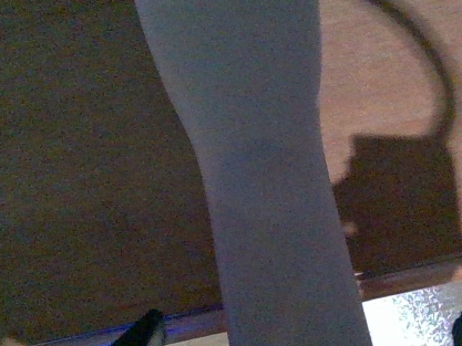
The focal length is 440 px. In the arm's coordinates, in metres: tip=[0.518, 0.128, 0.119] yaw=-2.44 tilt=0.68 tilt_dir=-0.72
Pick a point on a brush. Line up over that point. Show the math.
Brush: at (270, 234)
Spot straight below the gripper: (305, 327)
Error right in the picture ≈ -0.007 m
Error up in the picture ≈ 0.020 m
Picture right, in the arm's axes = (cos(yaw), sin(yaw)) = (cos(-2.44), sin(-2.44)) = (-0.764, -0.645)
Picture up, in the arm's axes = (-sin(yaw), cos(yaw)) = (0.645, -0.764)
Move = error right * picture right + error up * picture up = -0.007 * (-0.764, -0.645) + 0.020 * (0.645, -0.764) = (0.018, -0.011) m
New position = tip + move = (0.518, 0.128) + (0.018, -0.011) = (0.536, 0.117) m
Length of the move = sqrt(0.018^2 + (-0.011)^2) = 0.021 m
Already lined up (within 0.02 m)? 0.021 >= 0.02, so no
